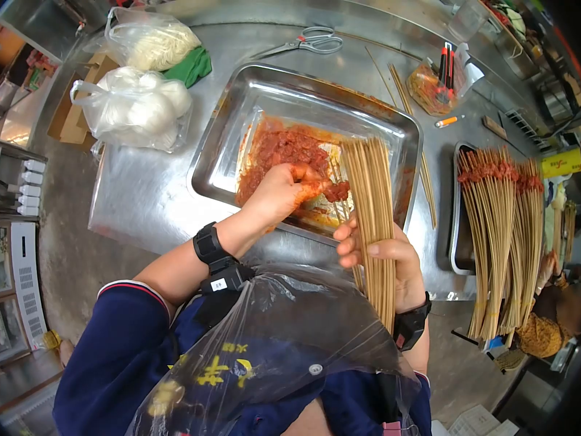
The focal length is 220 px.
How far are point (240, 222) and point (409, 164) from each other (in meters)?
0.334

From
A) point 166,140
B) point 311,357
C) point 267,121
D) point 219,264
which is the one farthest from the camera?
point 267,121

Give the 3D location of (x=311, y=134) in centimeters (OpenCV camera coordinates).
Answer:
(4.0, -15.0, 38.2)

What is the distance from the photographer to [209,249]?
0.255 metres

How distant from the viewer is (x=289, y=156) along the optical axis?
360 mm

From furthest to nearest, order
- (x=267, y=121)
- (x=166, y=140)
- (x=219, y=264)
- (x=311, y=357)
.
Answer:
1. (x=267, y=121)
2. (x=166, y=140)
3. (x=219, y=264)
4. (x=311, y=357)

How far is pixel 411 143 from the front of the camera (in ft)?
1.264

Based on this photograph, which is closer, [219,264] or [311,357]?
[311,357]

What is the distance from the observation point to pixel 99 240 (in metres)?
0.996

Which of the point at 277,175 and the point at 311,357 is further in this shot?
the point at 277,175

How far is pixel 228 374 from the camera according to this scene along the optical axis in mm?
133

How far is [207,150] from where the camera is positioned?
36.4 cm

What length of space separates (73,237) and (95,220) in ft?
4.352

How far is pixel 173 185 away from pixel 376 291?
397 millimetres

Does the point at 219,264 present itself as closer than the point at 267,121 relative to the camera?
Yes

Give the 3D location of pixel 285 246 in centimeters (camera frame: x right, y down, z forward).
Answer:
(-0.9, 4.9, 38.8)

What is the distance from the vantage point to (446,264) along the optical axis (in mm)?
403

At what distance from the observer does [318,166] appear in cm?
37.9

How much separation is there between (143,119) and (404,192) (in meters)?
0.468

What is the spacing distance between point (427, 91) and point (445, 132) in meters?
0.114

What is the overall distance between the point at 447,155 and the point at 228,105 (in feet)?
1.638

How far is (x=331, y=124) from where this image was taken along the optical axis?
1.303 ft

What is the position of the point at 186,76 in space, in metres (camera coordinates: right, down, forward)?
(-0.222, -0.312, 0.379)
